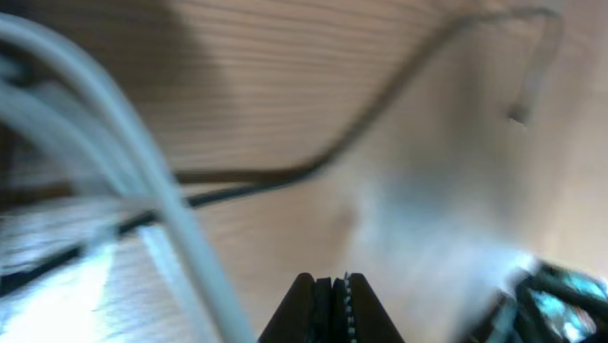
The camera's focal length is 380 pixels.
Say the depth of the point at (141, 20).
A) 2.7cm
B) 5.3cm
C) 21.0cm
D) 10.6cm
D
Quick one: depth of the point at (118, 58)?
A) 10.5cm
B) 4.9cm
A
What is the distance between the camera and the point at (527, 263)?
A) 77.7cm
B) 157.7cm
A
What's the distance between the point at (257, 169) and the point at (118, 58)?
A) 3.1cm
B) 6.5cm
B
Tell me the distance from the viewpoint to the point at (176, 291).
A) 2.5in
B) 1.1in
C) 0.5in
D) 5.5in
D
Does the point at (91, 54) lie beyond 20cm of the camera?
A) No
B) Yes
A
